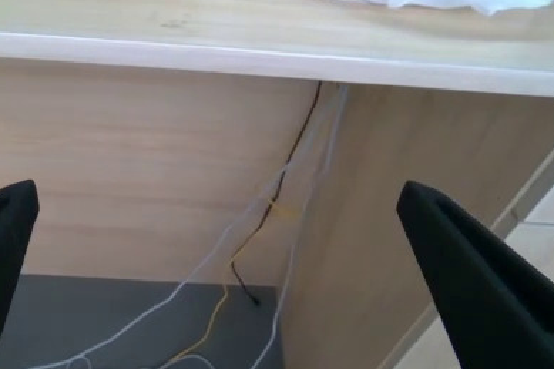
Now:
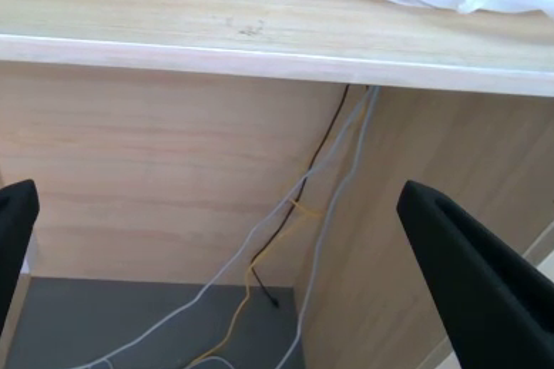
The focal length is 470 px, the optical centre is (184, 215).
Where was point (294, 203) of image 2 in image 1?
[270, 201]
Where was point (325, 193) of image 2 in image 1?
[301, 191]
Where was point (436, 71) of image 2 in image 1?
[357, 64]
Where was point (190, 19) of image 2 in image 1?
[119, 12]
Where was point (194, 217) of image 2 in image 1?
[172, 215]
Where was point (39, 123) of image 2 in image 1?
[14, 120]
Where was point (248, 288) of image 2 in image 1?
[225, 286]
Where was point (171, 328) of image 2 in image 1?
[150, 326]
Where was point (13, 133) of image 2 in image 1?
out of view
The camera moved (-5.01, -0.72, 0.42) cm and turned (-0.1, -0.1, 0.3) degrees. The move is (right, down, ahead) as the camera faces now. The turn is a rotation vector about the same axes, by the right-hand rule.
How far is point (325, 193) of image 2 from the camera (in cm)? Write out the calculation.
Same point in image 1: (301, 191)
Lens distortion: small
Corrected for the turn = (301, 191) rotated by (0.1, 0.1, -0.3) degrees = (302, 190)
Disparity in x = 302 - 325 = -23 px
Pixels from centre = 302 - 184 = 118 px
Depth = (focal length × move right - pixels from centre × move ahead) / disparity = (470 × (-5.01) - 118 × 0.42) / (-23) = (-2354.7 - 49.56) / (-23) = -2404.26 / (-23) = 104.5 cm
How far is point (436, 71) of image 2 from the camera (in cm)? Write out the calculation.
Same point in image 1: (357, 64)
Lens distortion: small
Corrected for the turn = (357, 64) rotated by (0.1, 0.1, -0.3) degrees = (357, 62)
Disparity in x = 357 - 436 = -79 px
Pixels from centre = 357 - 184 = 173 px
Depth = (focal length × move right - pixels from centre × move ahead) / disparity = (470 × (-5.01) - 173 × 0.42) / (-79) = (-2354.7 - 72.66) / (-79) = -2427.36 / (-79) = 30.7 cm
